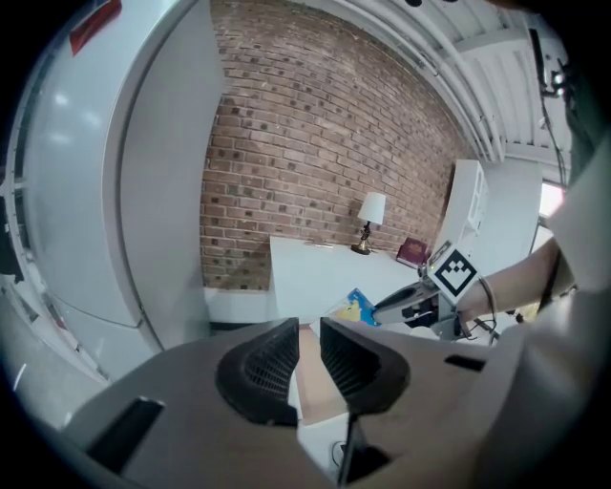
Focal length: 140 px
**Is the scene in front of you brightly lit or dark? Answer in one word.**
Bright

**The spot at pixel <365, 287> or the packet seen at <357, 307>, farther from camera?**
The spot at pixel <365, 287> is deeper.

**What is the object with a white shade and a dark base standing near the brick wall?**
A table lamp

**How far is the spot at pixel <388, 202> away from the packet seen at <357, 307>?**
Roughly 1000 mm.

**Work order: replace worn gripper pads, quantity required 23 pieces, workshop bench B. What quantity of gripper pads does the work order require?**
23 pieces

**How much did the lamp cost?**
I can't tell from the photo

